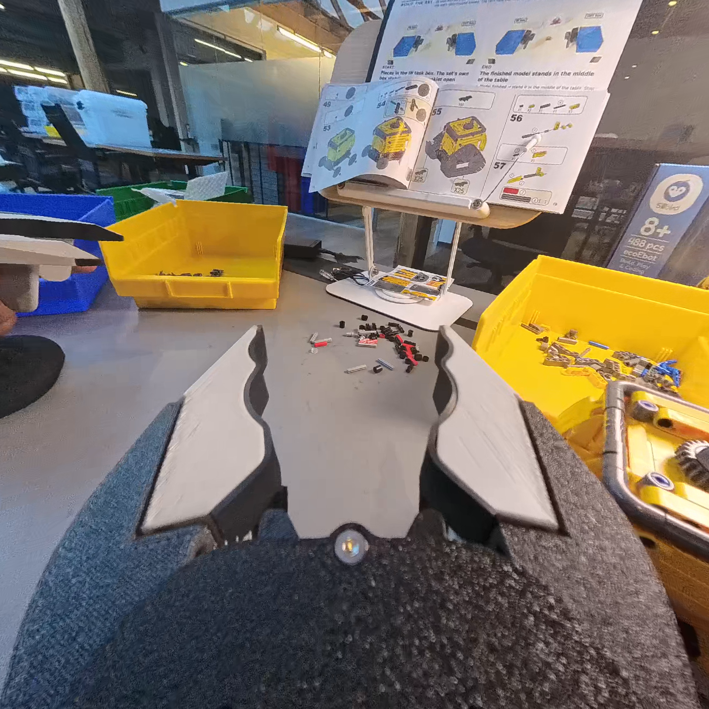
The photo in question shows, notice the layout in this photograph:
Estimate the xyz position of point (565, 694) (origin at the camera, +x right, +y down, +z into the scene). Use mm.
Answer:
(27, 43, 38)

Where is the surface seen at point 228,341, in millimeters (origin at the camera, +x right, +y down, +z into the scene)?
(-156, -17, 366)

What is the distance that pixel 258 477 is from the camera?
0.068 metres

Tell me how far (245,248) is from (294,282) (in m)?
0.182

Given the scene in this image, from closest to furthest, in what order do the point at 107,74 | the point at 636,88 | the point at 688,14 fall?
the point at 636,88, the point at 688,14, the point at 107,74

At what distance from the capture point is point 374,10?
352.9cm

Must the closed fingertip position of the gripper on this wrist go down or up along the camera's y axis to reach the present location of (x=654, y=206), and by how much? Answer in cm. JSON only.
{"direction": "up", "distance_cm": 17.6}

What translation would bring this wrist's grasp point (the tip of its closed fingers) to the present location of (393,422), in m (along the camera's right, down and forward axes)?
(0.035, 0.077, 0.121)

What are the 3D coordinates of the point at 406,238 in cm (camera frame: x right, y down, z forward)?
(46.0, -102.7, 263.9)

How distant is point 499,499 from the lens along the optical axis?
6.3 centimetres

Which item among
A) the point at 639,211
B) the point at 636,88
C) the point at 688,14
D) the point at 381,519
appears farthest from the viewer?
the point at 688,14

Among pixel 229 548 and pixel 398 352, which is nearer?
pixel 229 548

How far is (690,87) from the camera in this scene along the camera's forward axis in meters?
1.135

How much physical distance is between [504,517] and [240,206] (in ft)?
2.238

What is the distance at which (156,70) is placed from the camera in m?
4.780

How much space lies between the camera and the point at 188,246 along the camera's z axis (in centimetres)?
60.3

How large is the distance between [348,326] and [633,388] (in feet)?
1.025

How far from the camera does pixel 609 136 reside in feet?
4.014

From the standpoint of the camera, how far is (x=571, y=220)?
182.8 cm

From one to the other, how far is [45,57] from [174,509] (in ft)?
24.118

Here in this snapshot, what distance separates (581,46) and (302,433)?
0.499 meters

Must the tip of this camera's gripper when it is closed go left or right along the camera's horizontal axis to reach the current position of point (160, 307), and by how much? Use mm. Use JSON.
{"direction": "left", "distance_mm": 273}

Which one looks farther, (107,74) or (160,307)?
(107,74)

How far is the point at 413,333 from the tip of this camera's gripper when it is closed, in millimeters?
279

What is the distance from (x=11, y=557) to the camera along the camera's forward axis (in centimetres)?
16.6

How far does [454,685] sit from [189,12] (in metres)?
6.839
